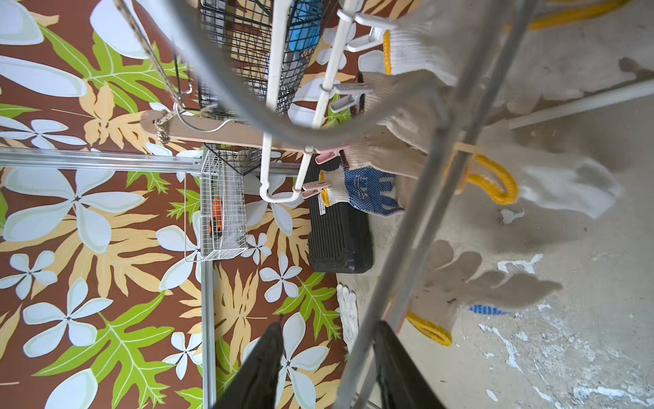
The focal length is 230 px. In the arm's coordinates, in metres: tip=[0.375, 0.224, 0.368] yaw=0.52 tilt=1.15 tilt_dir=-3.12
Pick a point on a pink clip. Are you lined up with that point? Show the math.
Pink clip: at (312, 188)
Spot straight below the gripper: (354, 326)
Offset right in the picture ≈ -0.294 m
Offset up in the picture ≈ 0.072 m
Picture right, in the arm's axes = (cos(yaw), sin(yaw)) = (cos(0.52), sin(0.52)) = (0.868, 0.497)
Picture up, in the arm's axes = (-sin(yaw), cos(yaw)) = (-0.497, 0.868)
Move = offset right · picture right + offset up · picture up = -0.294 · (0.868, 0.497) + 0.072 · (-0.497, 0.868) = (-0.291, -0.084) m
Goal = tip + move = (0.375, 0.224) + (-0.291, -0.084) = (0.084, 0.140) m
Distance to move = √((-0.291)² + (-0.084)²) = 0.303 m
Lined up (within 0.02 m)? 0.303 ≥ 0.02, so no
